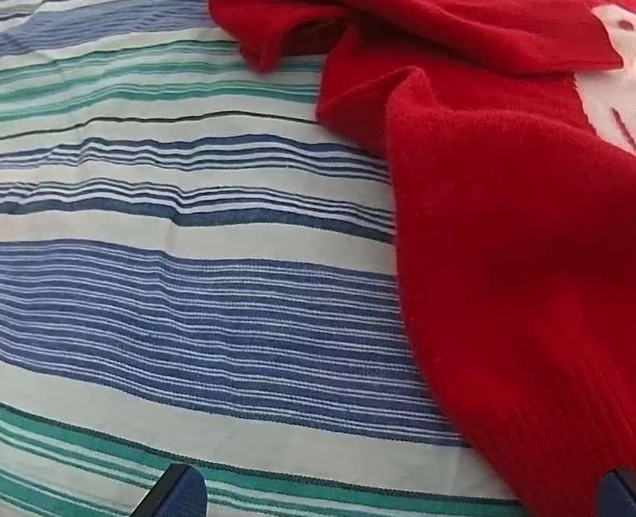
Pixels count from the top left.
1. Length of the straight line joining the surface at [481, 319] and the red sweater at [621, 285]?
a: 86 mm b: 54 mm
b
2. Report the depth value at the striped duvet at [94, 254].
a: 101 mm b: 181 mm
b
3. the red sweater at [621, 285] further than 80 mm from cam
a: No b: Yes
b
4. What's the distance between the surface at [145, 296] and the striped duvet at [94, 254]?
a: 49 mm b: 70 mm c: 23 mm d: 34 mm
d
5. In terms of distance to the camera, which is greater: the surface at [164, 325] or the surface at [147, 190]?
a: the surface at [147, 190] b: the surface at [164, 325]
a
